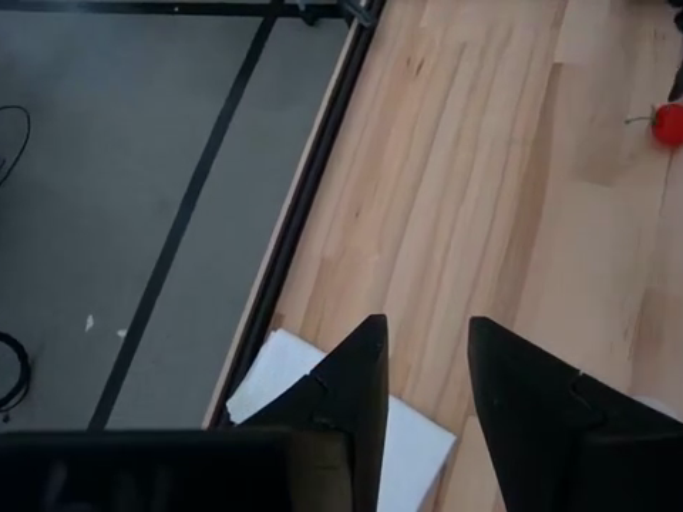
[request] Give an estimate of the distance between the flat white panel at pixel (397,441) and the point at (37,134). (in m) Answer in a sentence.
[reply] The distance of the flat white panel at pixel (397,441) from the point at (37,134) is about 2.487 m.
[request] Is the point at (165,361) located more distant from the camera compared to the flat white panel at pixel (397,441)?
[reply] Yes.
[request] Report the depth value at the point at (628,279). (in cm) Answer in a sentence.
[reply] In camera coordinates, the point at (628,279) has a depth of 42.9 cm.
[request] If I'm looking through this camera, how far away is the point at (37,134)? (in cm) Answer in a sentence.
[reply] The camera is separated from the point at (37,134) by 230.4 cm.
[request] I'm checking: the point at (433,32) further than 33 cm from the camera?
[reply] Yes.
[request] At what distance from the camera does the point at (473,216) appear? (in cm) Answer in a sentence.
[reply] The point at (473,216) lies at roughly 50.9 cm from the camera.
